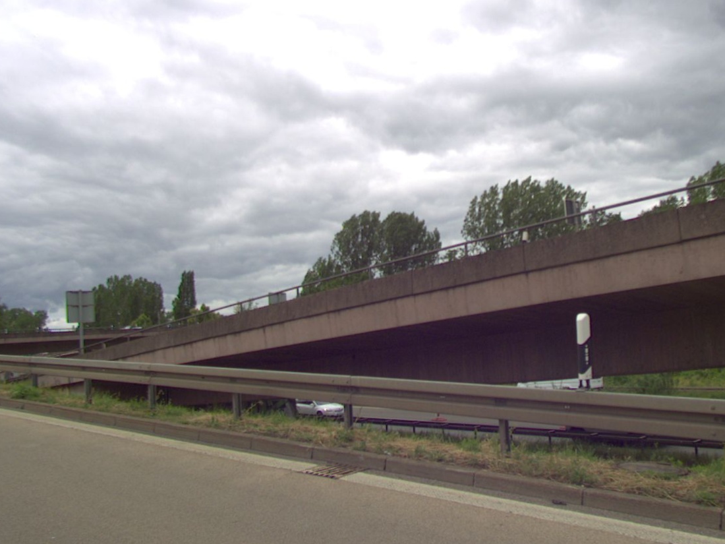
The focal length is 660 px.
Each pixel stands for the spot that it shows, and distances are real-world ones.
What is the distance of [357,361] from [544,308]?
389 inches

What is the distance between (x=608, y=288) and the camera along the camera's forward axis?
11485 millimetres

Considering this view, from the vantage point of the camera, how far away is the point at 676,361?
14.4 metres

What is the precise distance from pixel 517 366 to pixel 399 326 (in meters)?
4.21

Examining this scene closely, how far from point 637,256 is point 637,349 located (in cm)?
474

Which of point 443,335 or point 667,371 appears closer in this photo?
point 667,371

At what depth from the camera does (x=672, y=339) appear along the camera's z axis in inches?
569

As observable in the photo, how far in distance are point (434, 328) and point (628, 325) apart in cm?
462

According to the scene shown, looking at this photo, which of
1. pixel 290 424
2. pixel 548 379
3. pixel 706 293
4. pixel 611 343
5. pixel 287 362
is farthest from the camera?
pixel 290 424

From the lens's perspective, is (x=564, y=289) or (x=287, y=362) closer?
(x=564, y=289)

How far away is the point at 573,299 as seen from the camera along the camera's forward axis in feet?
39.2

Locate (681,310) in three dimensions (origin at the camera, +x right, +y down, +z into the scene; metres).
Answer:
(7.20, 0.84, 14.33)

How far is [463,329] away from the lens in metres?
16.1

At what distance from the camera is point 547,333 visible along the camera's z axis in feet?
55.0

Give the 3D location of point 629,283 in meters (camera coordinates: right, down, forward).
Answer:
(4.68, 0.20, 11.19)

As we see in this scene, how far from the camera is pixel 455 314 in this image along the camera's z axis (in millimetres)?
13971

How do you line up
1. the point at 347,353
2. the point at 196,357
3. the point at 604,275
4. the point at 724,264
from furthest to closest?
the point at 196,357 > the point at 347,353 > the point at 604,275 > the point at 724,264

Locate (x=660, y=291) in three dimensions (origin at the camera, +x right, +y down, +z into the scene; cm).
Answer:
(556, 34, 1186)

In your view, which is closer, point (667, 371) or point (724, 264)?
point (724, 264)

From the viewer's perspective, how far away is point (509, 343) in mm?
17602

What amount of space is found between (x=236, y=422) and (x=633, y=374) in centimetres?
2509

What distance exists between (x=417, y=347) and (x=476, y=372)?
2134 mm

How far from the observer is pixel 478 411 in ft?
133
